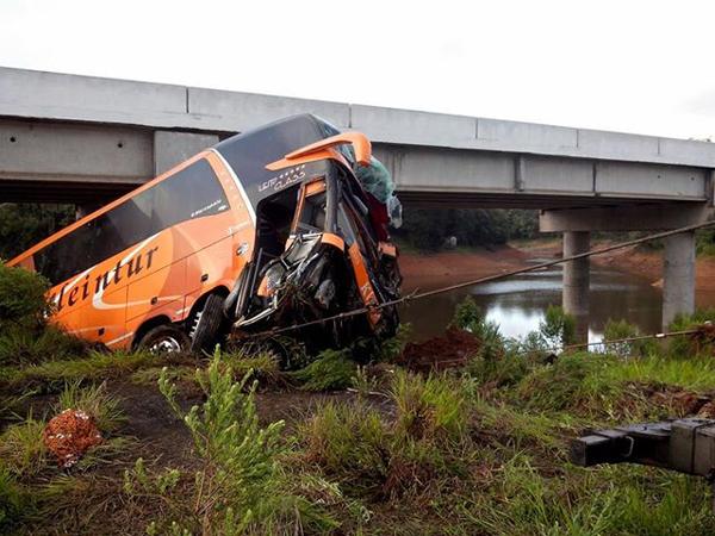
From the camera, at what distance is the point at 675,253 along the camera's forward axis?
21.0 metres

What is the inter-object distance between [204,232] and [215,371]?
525 centimetres

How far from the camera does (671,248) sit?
21.2 meters

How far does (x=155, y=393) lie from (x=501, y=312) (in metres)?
24.2

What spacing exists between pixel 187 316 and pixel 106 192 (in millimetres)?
6654

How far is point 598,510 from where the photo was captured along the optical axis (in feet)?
9.47

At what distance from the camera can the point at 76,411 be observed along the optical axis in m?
3.82

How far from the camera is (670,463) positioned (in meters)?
2.56

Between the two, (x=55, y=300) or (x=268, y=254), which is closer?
(x=268, y=254)

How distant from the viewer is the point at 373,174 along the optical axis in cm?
746

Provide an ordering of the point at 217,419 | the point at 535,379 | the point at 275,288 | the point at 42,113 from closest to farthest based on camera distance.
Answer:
1. the point at 217,419
2. the point at 535,379
3. the point at 275,288
4. the point at 42,113

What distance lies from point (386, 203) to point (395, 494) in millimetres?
4807

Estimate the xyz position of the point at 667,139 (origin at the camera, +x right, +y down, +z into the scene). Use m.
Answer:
(8.88, -3.67, 18.09)

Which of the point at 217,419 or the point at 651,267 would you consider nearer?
the point at 217,419

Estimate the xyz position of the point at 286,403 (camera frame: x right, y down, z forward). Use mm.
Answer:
(-560, 1068, 4992)

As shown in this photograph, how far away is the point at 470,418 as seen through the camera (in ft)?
13.1

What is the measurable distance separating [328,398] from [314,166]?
9.09 feet

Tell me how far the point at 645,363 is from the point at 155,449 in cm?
490

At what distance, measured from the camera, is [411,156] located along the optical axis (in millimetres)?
14266

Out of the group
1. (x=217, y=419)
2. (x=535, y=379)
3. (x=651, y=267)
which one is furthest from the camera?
(x=651, y=267)

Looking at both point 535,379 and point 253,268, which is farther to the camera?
point 253,268

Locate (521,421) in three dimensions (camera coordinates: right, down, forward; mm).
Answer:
(1058, 989, 4082)

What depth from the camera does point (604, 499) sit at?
2848mm
